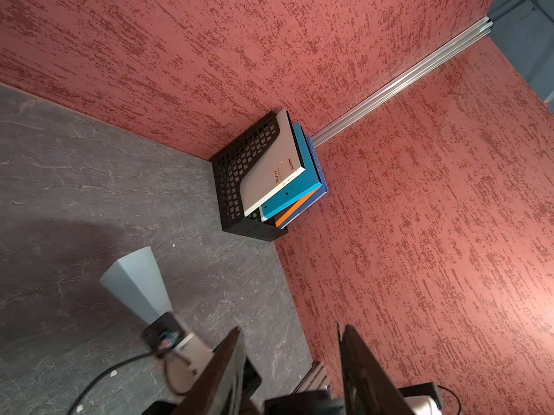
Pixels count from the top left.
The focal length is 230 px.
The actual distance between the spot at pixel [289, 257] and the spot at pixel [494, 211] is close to 68.9 cm.
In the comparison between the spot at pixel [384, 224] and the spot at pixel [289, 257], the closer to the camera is the spot at pixel [384, 224].
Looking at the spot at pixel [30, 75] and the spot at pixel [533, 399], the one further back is the spot at pixel [533, 399].
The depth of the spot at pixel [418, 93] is 77.8 cm.
